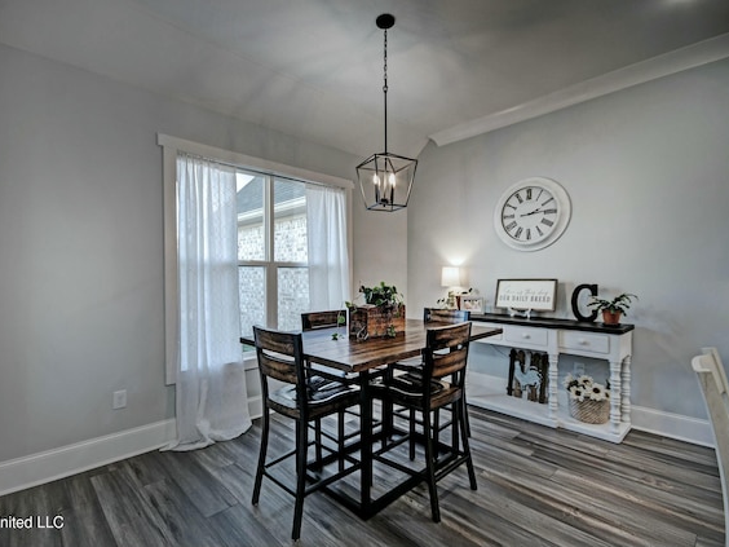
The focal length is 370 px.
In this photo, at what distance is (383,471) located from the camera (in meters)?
2.50

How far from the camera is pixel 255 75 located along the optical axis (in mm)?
3072

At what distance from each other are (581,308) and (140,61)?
409cm

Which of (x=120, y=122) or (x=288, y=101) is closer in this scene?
(x=120, y=122)

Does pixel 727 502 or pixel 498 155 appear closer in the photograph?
pixel 727 502

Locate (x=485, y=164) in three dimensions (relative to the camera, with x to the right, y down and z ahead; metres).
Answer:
(1.33, -1.20, 4.13)

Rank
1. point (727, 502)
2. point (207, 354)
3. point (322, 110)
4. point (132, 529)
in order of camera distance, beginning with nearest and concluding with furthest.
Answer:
point (727, 502), point (132, 529), point (207, 354), point (322, 110)

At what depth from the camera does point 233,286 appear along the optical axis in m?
3.23

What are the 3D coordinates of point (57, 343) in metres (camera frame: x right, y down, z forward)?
(-2.01, 0.46, 2.46)

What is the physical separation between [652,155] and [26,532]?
4864 millimetres

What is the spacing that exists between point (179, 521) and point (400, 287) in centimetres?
342

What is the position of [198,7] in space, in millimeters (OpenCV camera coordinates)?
(-1040, -1668, 2352)

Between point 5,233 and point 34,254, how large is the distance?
0.58 feet

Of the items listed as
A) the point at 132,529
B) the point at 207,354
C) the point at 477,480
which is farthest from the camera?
the point at 207,354

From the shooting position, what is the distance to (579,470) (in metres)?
2.51

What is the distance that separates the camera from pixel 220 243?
3.17 meters

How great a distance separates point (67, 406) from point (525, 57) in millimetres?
4172

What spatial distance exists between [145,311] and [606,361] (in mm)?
3853

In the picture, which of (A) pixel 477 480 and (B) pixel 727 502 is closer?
(B) pixel 727 502

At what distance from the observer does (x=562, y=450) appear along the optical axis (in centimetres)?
279

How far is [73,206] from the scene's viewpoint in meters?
2.53

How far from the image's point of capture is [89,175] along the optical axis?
8.51 feet

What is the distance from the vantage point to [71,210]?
2.53 m
